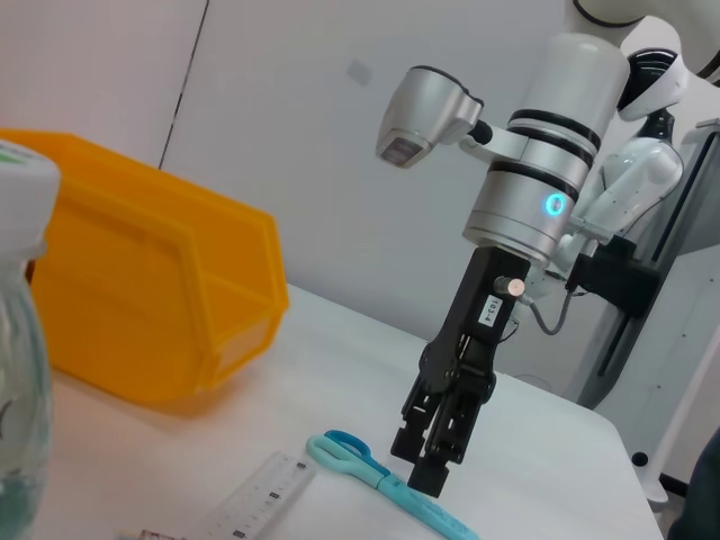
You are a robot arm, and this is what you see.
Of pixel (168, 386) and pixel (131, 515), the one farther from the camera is pixel (168, 386).
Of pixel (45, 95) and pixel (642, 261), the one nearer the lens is pixel (45, 95).
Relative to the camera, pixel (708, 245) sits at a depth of 70.2 in.
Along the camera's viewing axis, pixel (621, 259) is 73.9 in out.
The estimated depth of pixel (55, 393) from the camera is 16.1 in.
